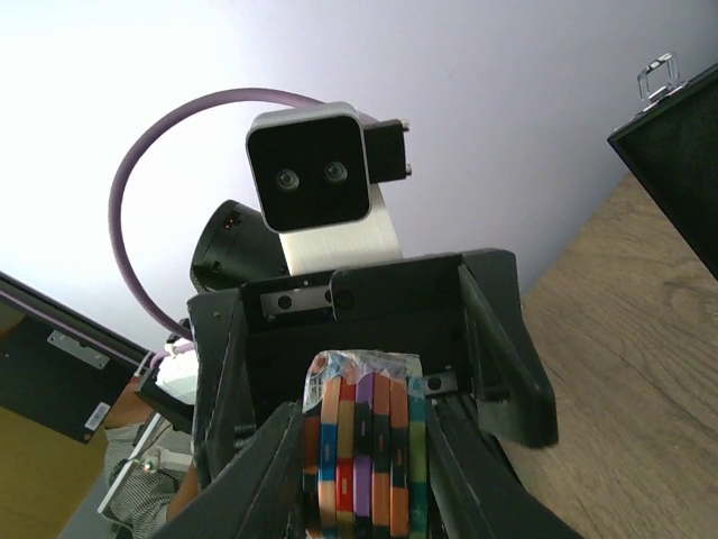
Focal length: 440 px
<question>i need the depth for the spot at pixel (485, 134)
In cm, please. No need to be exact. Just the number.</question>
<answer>70</answer>
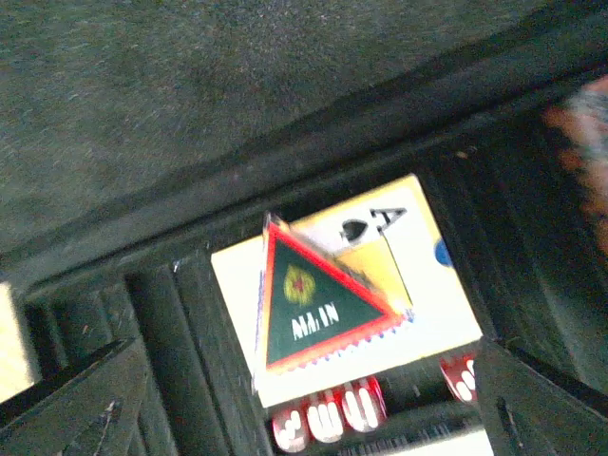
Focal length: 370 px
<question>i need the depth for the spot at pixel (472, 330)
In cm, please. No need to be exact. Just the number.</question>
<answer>14</answer>
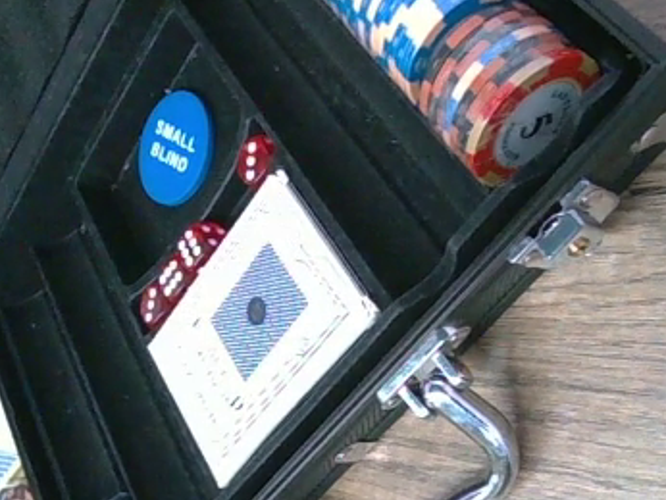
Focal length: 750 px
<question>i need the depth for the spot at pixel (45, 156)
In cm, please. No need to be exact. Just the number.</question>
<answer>34</answer>
